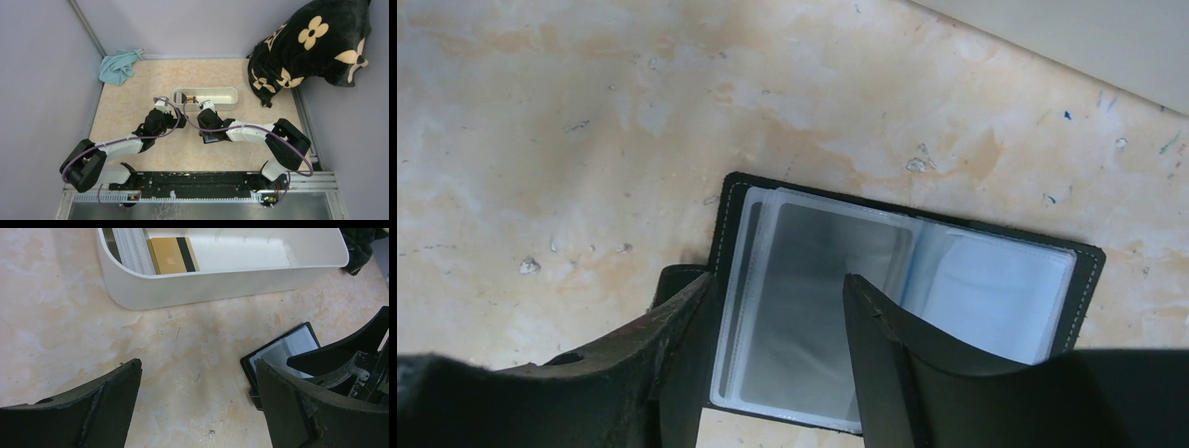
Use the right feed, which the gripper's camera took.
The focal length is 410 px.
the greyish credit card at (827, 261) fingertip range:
0.023 meters
